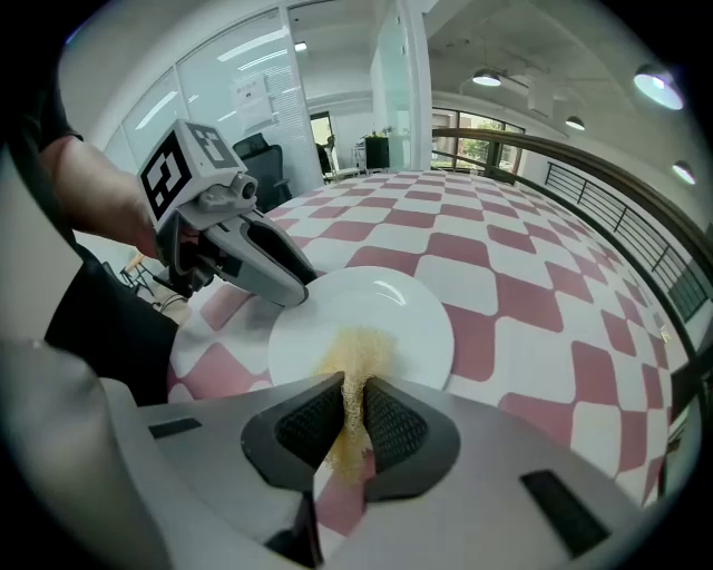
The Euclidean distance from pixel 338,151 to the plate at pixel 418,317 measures 394.1 centimeters.
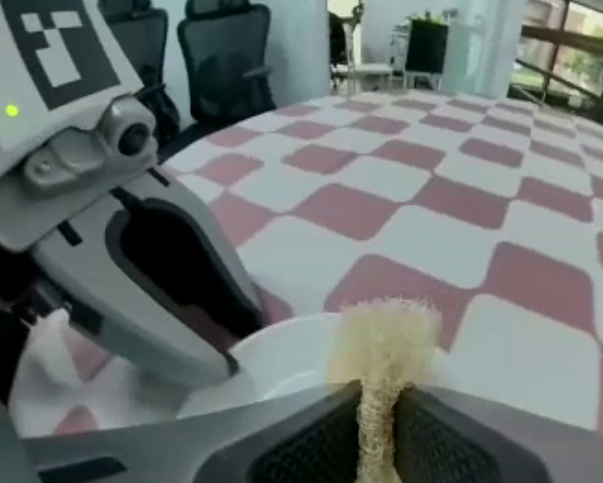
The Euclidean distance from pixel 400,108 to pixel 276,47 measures 121.7 centimeters.
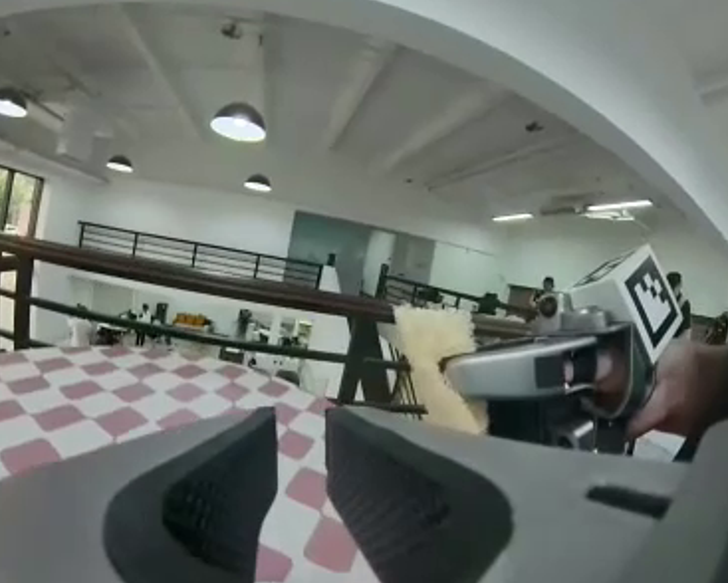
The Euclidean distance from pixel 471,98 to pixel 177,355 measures 367.0 centimeters.
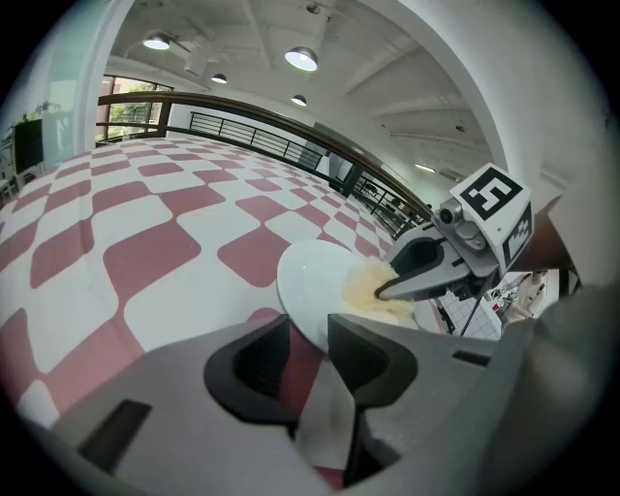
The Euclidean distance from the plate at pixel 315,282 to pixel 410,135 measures 574.0 centimeters.
